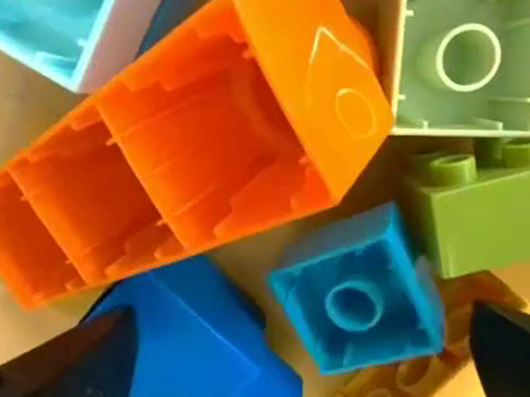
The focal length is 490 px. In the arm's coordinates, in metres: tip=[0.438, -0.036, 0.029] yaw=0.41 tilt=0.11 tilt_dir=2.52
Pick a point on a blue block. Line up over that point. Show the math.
Blue block: pixel (353, 286)
Going straight down, the gripper lands at: (315, 318)
Offset right in the picture ≈ 0.008 m
Offset up in the picture ≈ 0.009 m
Picture right, in the arm's axes = (cos(yaw), sin(yaw)) = (cos(0.41), sin(0.41)) = (0.917, 0.399)
Picture up, in the arm's axes = (-sin(yaw), cos(yaw)) = (-0.399, 0.917)
Move = offset right · picture right + offset up · picture up = 0.008 · (0.917, 0.399) + 0.009 · (-0.399, 0.917) = (0.004, 0.011) m
New position = tip + move = (0.438, -0.036) + (0.004, 0.011) = (0.442, -0.025) m
Length of the move = √(0.004² + 0.011²) = 0.012 m
Lined up to begin with (within 0.02 m)? 0.012 < 0.02, so yes
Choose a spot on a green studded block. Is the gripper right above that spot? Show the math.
Green studded block: pixel (497, 202)
Going straight down, the gripper lands at: (315, 318)
Offset right in the picture ≈ 0.038 m
Offset up in the picture ≈ 0.029 m
Picture right, in the arm's axes = (cos(yaw), sin(yaw)) = (cos(0.41), sin(0.41)) = (0.917, 0.399)
Picture up, in the arm's axes = (-sin(yaw), cos(yaw)) = (-0.399, 0.917)
Move = offset right · picture right + offset up · picture up = 0.038 · (0.917, 0.399) + 0.029 · (-0.399, 0.917) = (0.023, 0.042) m
New position = tip + move = (0.438, -0.036) + (0.023, 0.042) = (0.461, 0.006) m
Length of the move = √(0.023² + 0.042²) = 0.048 m
Lined up (within 0.02 m)? 0.048 ≥ 0.02, so no
